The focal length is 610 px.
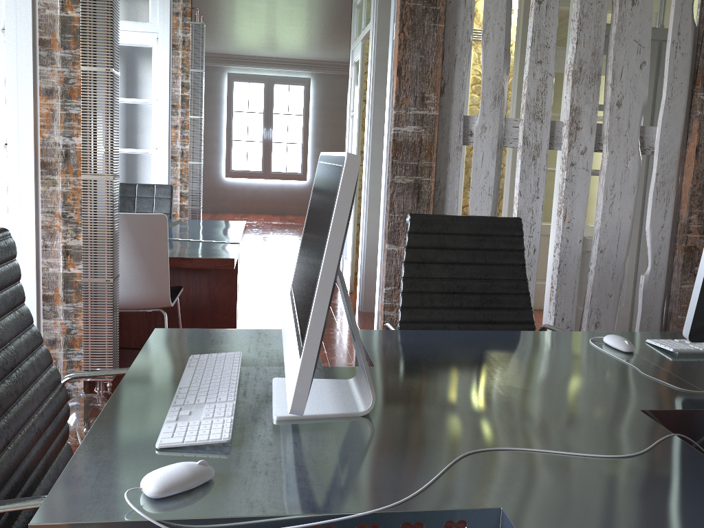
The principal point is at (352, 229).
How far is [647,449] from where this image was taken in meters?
1.05

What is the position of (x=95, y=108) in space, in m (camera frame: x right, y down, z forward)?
(-0.95, -0.45, 2.26)

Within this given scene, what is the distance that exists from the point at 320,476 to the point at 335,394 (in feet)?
0.98

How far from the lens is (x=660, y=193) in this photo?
2.58 meters

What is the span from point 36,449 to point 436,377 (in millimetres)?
836

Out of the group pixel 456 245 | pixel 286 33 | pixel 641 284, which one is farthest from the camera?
pixel 286 33

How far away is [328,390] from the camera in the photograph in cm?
123

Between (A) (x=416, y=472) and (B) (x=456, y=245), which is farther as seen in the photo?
(B) (x=456, y=245)

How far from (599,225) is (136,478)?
219cm

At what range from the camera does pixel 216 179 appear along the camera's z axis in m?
11.8

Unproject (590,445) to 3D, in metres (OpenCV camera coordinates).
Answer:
(0.42, 0.37, 1.06)

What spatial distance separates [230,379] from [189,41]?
4595 millimetres

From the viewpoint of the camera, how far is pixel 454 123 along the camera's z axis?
242cm

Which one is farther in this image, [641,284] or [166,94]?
[166,94]

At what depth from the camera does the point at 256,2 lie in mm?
7356

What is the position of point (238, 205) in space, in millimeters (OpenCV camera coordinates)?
(-2236, -473, 11964)

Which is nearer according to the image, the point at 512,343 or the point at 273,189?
the point at 512,343

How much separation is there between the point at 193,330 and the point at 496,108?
1.50 meters

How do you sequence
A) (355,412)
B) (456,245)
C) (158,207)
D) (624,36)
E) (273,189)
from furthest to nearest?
(273,189), (158,207), (624,36), (456,245), (355,412)

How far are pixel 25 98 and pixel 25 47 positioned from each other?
0.19 m

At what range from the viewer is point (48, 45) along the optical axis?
7.32 feet

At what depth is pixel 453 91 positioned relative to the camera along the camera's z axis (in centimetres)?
240

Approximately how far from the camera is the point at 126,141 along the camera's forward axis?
5.63 m
